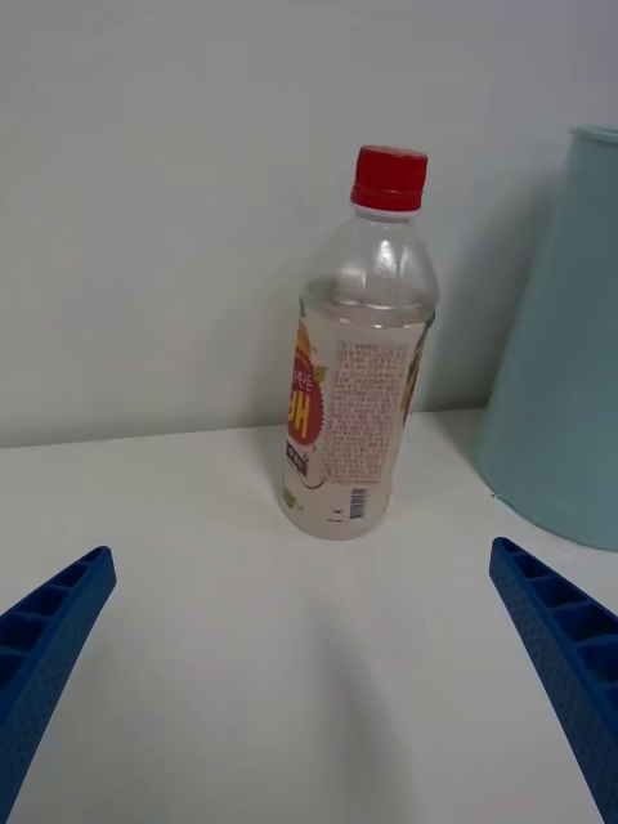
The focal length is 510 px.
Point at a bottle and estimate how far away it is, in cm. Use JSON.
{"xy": [354, 349], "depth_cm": 23.4}
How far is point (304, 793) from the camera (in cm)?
18.4
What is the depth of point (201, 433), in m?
0.382
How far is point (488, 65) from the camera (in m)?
0.294
